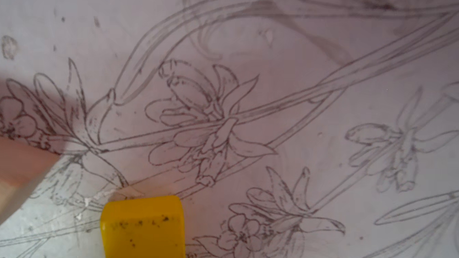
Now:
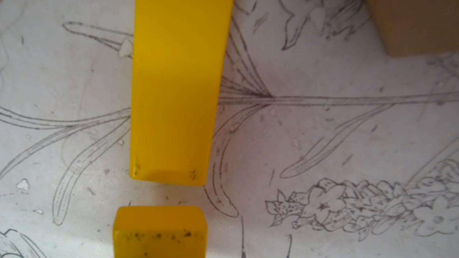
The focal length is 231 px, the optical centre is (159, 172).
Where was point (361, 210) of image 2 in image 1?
out of view
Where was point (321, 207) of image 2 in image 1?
out of view
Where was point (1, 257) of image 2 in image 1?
out of view
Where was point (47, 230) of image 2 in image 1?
out of view
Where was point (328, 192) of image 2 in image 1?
out of view
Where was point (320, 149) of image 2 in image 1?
out of view
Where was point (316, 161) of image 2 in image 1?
out of view
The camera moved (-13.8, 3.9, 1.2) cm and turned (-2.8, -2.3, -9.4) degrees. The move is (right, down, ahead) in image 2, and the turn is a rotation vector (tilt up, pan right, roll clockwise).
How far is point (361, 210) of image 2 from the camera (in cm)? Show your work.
Same point in image 1: out of view, so can't triangulate
Depth by eye: about 10.5 cm
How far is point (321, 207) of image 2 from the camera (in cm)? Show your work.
Same point in image 1: out of view, so can't triangulate
Depth by eye: about 10.6 cm
